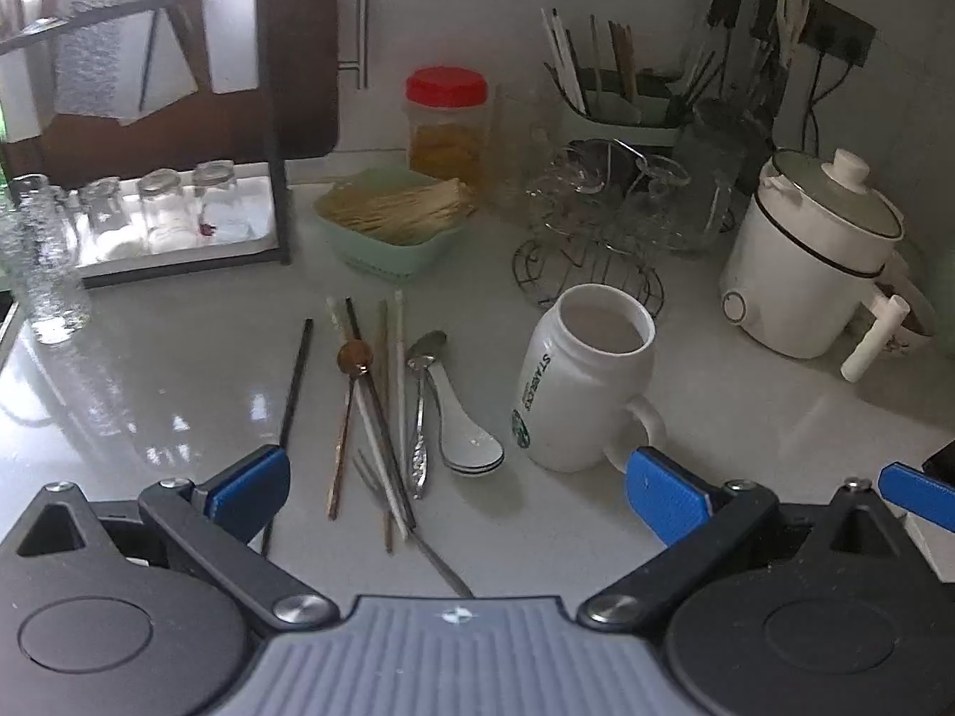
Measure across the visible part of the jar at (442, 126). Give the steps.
Physical span ≈ 8.7 cm
Edge pixels: (408, 125), (485, 129)
Apparent span = √((485 − 408)² + (129 − 125)²) = 77 px
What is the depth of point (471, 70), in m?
0.602
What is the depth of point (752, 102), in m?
0.612
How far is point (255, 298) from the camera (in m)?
0.507
